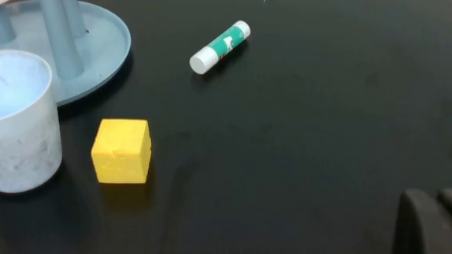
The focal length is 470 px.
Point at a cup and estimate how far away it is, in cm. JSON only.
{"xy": [20, 121], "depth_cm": 28.5}
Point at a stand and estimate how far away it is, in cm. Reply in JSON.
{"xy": [95, 47], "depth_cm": 43.8}
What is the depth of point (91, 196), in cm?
32.0
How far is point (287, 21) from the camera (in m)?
0.489
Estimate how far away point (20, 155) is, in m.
0.299
